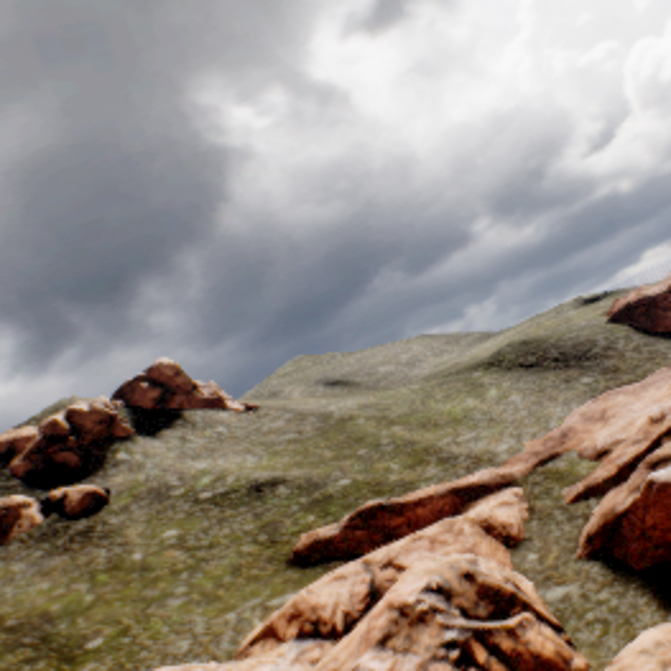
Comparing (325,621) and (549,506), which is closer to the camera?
(325,621)

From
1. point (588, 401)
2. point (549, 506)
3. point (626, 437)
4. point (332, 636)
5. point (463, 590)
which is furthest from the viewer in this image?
point (588, 401)

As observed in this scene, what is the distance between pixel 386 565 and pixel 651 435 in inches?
859

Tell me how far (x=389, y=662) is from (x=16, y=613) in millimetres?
35556

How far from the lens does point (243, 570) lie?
6235 cm

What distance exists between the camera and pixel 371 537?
60.6 m

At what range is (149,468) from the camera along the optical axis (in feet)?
273

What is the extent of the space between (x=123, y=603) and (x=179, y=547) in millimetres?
7658

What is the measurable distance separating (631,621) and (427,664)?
41.8ft

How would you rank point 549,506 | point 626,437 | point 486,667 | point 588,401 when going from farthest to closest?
point 588,401 → point 626,437 → point 549,506 → point 486,667

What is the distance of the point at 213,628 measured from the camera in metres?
54.4

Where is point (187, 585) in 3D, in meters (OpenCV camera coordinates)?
(-10.04, 18.05, 61.76)

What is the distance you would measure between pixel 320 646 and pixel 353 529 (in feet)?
46.9

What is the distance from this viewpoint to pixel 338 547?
60.9 m

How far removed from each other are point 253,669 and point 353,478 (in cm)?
2801

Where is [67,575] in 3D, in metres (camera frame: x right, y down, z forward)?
(-19.91, 18.58, 67.87)

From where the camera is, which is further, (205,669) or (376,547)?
(376,547)

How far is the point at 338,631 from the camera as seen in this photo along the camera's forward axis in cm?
4813

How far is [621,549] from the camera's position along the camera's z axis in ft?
159

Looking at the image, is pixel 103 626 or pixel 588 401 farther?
pixel 588 401

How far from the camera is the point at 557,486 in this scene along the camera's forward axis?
194 ft

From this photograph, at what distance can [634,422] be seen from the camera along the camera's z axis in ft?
207

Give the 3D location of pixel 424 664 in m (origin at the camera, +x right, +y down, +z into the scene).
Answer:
(4.33, 15.14, 37.60)
